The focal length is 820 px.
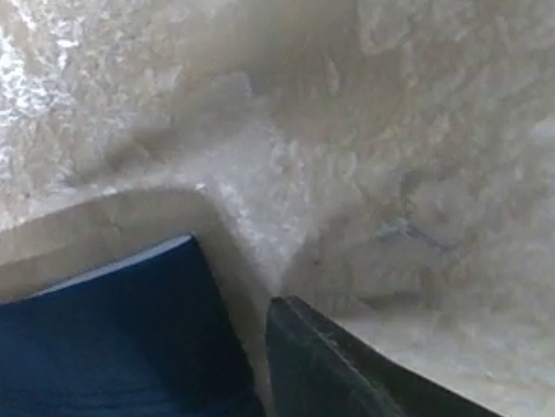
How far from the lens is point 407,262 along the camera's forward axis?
0.484 feet

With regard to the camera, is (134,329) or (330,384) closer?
(330,384)

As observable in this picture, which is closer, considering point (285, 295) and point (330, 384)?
point (330, 384)

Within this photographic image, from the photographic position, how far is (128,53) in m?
0.138

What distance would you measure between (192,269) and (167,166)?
2.0 cm

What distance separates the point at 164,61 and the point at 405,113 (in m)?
0.040

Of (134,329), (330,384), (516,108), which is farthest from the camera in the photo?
(134,329)

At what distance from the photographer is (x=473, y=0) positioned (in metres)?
0.125

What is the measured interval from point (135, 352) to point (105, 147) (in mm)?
40

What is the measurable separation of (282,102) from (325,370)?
0.151 ft

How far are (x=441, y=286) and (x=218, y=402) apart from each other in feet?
0.159

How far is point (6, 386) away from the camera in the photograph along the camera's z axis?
0.165 m

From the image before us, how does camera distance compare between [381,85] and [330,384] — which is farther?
[381,85]

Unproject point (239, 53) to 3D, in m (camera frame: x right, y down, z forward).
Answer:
(-0.007, -0.025, 0.134)

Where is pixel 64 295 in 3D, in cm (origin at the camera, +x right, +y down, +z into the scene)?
(-4.1, 1.7, 15.3)

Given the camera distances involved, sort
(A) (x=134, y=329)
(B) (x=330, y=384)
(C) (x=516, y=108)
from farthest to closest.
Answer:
(A) (x=134, y=329) → (C) (x=516, y=108) → (B) (x=330, y=384)

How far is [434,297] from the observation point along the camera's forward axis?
15.0 centimetres

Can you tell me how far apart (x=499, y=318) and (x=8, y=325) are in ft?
0.300

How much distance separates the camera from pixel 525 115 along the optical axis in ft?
0.433

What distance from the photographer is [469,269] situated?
0.146 m

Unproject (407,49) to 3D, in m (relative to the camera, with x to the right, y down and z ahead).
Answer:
(0.019, -0.024, 0.130)

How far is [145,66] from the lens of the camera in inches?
5.45

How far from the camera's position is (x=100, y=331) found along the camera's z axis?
0.154 meters
